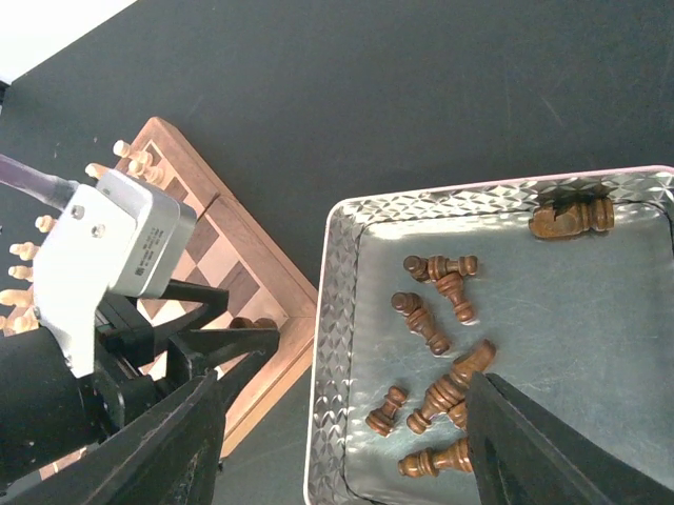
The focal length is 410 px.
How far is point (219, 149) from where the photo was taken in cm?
37.6

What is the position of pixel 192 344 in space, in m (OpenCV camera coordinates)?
(-0.061, 0.040, 0.179)

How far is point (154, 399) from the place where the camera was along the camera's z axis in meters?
0.16

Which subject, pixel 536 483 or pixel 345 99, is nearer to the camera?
pixel 536 483

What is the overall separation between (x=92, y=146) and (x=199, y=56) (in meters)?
0.18

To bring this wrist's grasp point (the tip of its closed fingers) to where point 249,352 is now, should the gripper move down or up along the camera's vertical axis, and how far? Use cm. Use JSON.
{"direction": "down", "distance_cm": 2.2}

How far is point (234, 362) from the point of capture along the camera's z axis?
0.894 ft

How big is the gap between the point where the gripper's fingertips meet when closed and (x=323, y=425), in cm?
14.7

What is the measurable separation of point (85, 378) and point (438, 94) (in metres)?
0.26

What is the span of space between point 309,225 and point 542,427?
254 millimetres

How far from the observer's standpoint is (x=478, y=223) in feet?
0.81

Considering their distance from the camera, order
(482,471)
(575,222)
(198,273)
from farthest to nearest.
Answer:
(198,273), (575,222), (482,471)

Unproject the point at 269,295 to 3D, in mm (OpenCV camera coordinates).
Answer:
(-43, 28, 281)

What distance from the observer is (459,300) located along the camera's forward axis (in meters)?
0.23

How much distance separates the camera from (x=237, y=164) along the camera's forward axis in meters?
0.36

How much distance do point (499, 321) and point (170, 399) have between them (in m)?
0.20

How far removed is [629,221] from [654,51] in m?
0.10

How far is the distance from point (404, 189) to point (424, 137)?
1.54 inches

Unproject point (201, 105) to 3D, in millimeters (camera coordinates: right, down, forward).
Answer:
(-129, -146, 404)

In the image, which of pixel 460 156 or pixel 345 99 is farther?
pixel 345 99

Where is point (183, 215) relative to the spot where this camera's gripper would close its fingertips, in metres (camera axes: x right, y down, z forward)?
(-0.064, -0.049, 0.073)

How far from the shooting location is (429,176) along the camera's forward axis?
0.891ft

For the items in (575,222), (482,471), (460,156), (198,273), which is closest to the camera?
(482,471)

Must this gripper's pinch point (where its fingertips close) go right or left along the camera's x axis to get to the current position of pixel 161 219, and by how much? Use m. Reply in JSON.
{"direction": "left", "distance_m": 0.069}

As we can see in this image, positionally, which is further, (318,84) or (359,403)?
(318,84)

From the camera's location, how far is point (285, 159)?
33.5 cm

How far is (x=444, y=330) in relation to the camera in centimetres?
24.0
